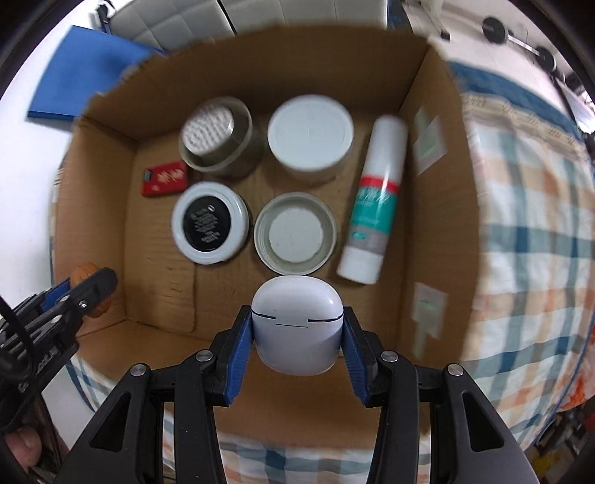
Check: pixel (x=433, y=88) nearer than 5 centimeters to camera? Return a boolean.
False
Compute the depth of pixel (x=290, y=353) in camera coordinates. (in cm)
10.0 centimeters
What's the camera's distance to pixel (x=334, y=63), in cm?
12.6 centimeters
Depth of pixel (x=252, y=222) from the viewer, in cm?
20.3 centimeters
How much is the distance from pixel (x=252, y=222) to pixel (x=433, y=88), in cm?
18.3 centimeters
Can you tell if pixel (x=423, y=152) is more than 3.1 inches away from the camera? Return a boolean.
True
